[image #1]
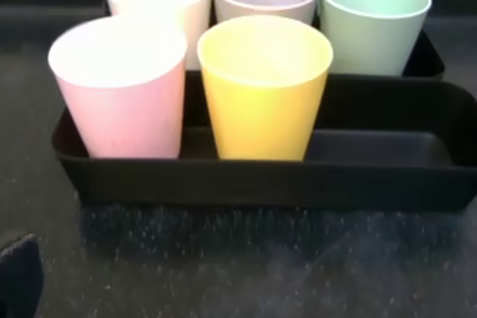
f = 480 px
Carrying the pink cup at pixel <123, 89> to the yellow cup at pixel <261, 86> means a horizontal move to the right in the frame.
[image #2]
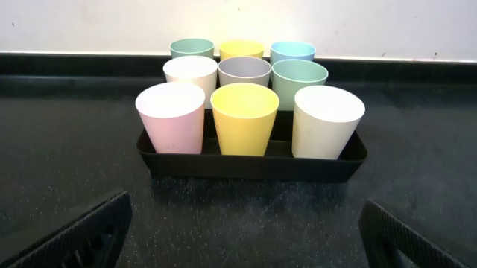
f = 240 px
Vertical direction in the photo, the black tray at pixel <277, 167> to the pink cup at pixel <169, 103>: up.
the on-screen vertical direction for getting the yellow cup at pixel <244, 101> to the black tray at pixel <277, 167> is down
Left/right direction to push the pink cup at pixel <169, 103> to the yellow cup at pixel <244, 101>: right.
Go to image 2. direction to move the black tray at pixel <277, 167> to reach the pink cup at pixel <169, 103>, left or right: left
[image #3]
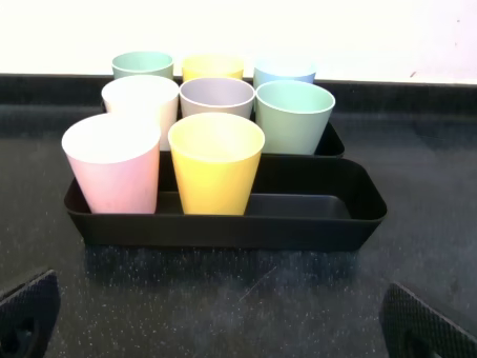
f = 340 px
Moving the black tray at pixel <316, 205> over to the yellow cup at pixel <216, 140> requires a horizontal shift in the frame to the left.
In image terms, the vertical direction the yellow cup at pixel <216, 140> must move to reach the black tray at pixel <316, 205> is down.
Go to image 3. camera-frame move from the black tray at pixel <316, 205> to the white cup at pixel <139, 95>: 0.174 m left, 0.111 m up and 0.019 m forward
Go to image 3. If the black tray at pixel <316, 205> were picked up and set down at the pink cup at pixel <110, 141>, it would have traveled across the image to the left.
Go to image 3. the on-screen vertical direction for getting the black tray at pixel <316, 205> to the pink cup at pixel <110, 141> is up
